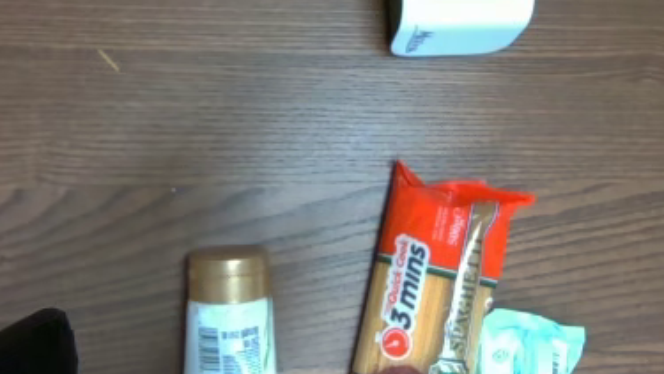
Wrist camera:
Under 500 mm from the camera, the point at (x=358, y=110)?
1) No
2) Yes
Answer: 2)
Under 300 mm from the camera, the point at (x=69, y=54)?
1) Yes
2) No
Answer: 2)
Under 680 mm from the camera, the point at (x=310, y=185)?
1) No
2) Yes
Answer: 2)
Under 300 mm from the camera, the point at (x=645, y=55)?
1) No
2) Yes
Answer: 1)
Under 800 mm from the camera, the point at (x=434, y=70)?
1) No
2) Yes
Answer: 2)
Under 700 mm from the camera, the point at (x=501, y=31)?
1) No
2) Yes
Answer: 2)
